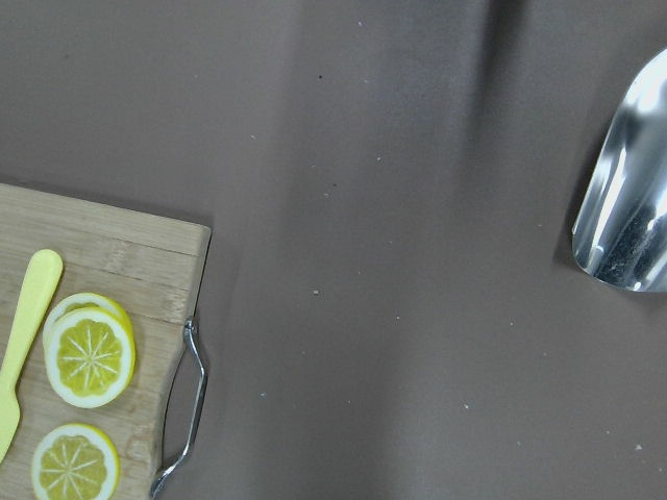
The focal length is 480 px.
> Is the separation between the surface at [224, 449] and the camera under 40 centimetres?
yes
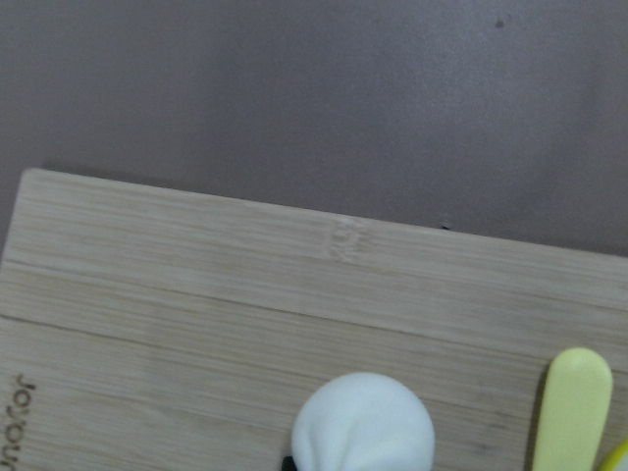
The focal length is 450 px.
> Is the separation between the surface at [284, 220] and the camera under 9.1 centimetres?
no
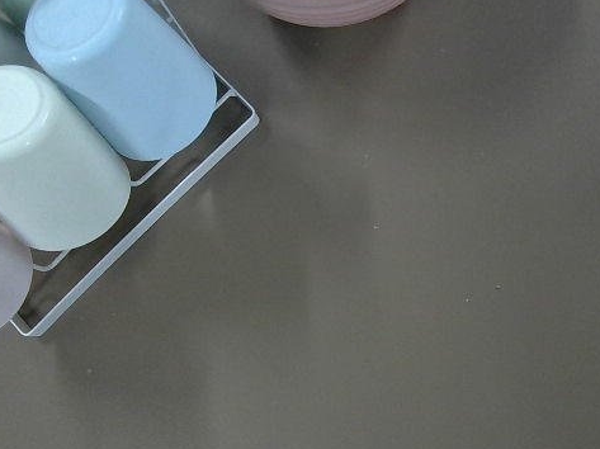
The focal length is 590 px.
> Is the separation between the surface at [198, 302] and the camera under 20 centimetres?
no
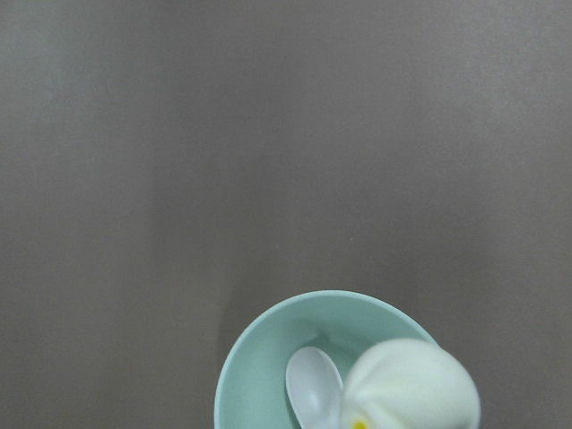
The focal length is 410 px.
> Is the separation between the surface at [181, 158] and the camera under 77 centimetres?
yes
